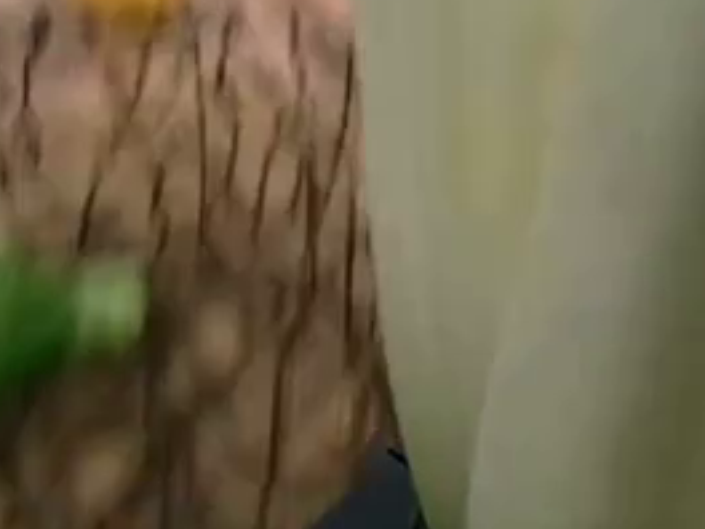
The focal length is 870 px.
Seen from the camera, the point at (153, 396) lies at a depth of 38.3 cm.
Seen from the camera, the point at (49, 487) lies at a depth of 36.3 cm.
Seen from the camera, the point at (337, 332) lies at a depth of 39.5 cm.
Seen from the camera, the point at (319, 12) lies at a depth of 53.3 cm.
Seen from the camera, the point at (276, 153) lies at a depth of 46.4 cm.
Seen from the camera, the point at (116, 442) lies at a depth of 37.2 cm.
